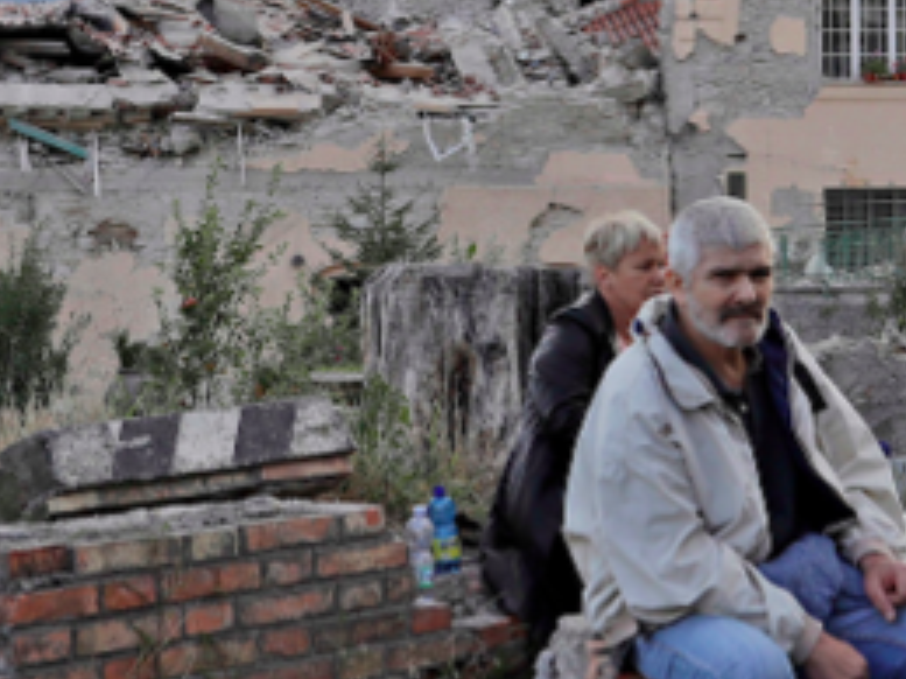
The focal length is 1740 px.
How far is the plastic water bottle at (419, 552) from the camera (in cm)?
619.9
